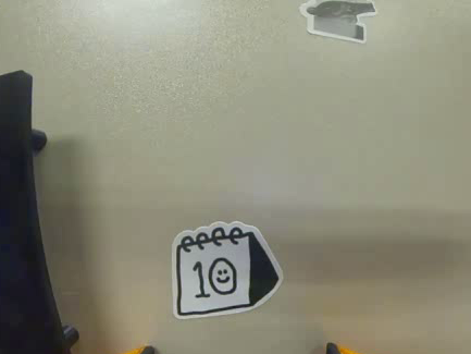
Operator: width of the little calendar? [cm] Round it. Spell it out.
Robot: Four centimetres.
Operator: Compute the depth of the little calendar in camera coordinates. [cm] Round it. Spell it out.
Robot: Fifteen centimetres.
